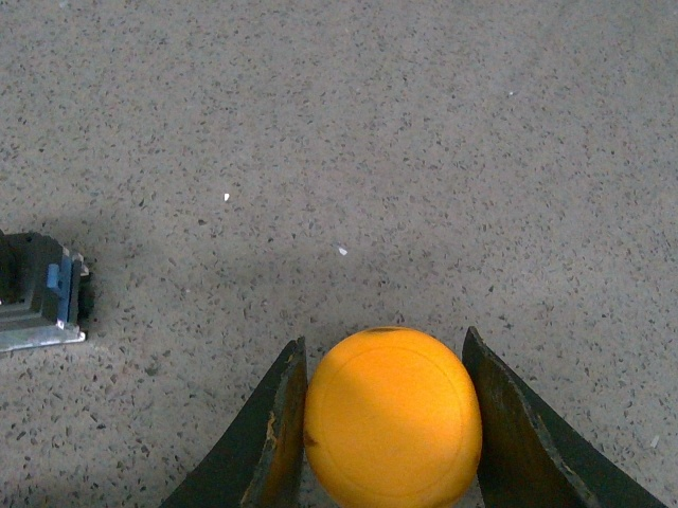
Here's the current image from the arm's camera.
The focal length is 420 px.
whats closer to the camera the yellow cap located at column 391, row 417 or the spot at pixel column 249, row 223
yellow cap located at column 391, row 417
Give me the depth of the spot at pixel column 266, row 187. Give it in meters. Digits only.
0.197
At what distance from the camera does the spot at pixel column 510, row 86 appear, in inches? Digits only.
10.1
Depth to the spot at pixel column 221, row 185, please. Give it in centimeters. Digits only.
19.3
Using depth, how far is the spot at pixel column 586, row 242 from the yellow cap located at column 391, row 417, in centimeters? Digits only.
17.4
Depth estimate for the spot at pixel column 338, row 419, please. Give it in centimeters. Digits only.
8.2
